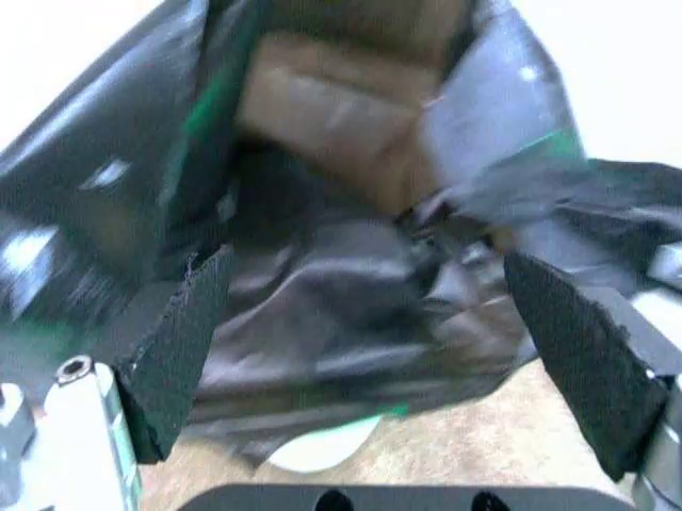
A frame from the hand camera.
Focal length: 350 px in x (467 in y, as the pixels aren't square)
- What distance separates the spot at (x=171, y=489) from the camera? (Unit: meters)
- Approximately 0.382 meters.
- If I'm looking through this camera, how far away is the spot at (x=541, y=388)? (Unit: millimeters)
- Maybe 525 millimeters.
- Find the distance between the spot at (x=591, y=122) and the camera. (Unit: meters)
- About 0.575 meters from the camera.
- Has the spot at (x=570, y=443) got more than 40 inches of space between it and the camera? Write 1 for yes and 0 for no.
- 0
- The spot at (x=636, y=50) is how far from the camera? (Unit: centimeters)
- Approximately 50.9 centimeters.
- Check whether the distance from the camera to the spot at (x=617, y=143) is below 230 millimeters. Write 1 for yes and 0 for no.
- 0
